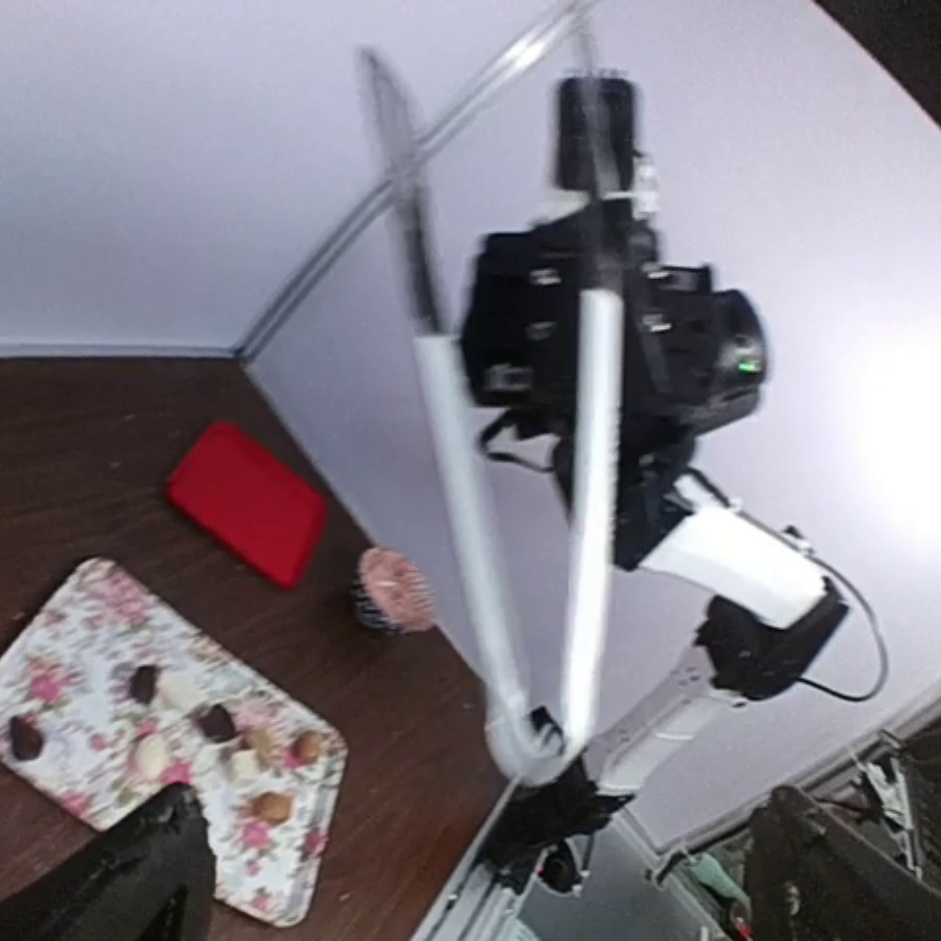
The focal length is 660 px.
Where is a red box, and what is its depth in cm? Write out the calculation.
Pixel: (230, 485)
Edges: (188, 452), (313, 550)
Span in pixels = sqrt((313 - 188)**2 + (550 - 452)**2) = 159 px
Real span ~ 19.0 cm
Depth = focal length * real span / span in pixels = 660 * 19.0 / 159 = 78.9 cm
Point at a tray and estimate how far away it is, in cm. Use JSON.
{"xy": [59, 677], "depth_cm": 42.4}
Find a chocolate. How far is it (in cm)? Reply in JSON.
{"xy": [24, 736], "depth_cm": 35.9}
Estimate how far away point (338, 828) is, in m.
0.534
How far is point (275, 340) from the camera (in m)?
0.988
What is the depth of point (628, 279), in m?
0.183
